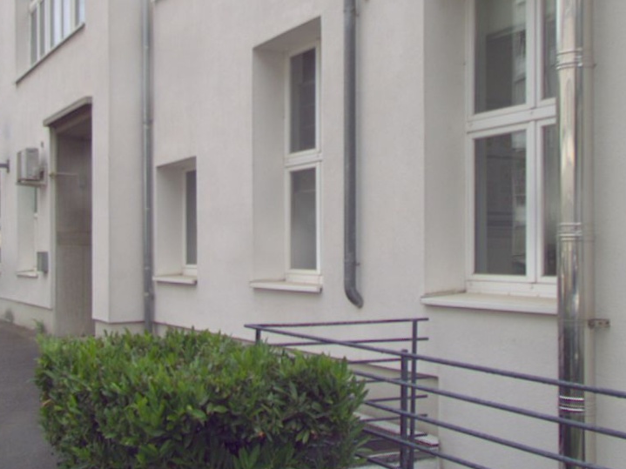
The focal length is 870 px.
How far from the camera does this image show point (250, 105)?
355 inches

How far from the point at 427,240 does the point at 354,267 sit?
86cm

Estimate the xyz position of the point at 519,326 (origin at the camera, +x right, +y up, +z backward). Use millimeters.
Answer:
(1300, -571, -5723)

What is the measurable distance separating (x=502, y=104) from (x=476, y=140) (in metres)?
0.34

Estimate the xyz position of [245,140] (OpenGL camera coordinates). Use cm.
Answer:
(-72, 96, -909)

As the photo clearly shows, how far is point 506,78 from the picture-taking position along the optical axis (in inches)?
299

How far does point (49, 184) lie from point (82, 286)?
1726 millimetres

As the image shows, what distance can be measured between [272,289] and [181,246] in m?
3.20

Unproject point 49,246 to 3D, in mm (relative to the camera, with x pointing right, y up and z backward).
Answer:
(-4362, -197, -13985)

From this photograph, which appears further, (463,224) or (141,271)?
(141,271)

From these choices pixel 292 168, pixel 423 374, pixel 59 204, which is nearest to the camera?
pixel 423 374

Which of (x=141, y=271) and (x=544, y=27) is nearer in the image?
(x=544, y=27)

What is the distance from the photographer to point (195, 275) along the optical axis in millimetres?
11120

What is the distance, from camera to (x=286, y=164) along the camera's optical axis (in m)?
9.10

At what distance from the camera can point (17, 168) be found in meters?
16.3

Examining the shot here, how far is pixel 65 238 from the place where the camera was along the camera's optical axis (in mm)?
13955

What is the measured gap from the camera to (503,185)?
7400mm

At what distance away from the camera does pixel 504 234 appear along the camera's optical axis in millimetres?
7424

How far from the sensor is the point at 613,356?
16.7 ft

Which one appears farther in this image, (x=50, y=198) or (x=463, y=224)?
(x=50, y=198)

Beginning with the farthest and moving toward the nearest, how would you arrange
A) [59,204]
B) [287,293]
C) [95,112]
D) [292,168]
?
[59,204]
[95,112]
[292,168]
[287,293]

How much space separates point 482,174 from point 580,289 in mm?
1786

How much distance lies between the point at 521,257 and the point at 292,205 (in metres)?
2.69
